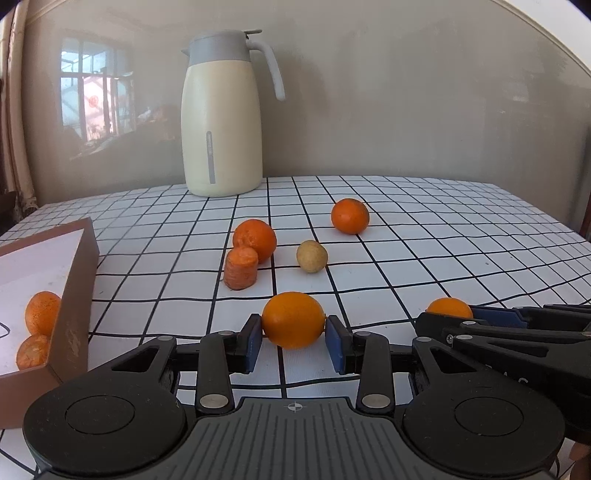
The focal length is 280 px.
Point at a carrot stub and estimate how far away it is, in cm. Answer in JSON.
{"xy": [241, 267], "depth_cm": 20.4}
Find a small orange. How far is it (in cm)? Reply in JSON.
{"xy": [292, 317], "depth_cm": 13.7}
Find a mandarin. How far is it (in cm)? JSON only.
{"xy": [253, 234], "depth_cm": 22.8}
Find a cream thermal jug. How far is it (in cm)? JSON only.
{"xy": [220, 109], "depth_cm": 34.6}
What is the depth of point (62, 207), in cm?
42.0
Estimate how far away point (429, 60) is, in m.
0.43
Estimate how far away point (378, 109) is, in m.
0.49
